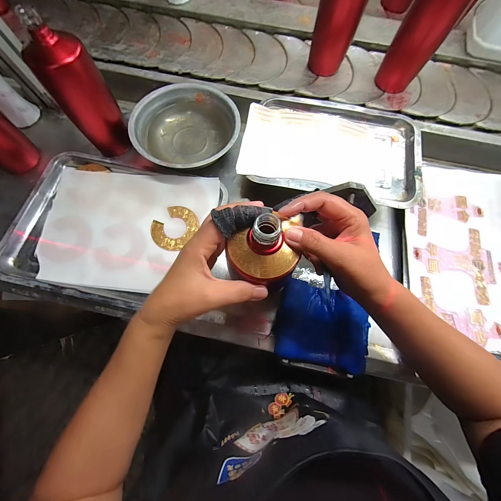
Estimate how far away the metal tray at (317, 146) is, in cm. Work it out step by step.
Endpoints: (244, 132), (422, 165)
Real size ≈ 34.0 cm
Size in pixels = √((422 - 244)² + (165 - 132)²) = 181 px
Focal length ≈ 230 px
Distance from the camera = focal length × real size / size in pixels = 230 × 34.0 / 181 = 43.2 cm
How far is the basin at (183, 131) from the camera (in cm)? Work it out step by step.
Endpoints: (127, 126), (240, 126)
Real size ≈ 21.9 cm
Size in pixels = 240 - 127 = 113 px
Distance from the camera = focal length × real size / size in pixels = 230 × 21.9 / 113 = 44.6 cm
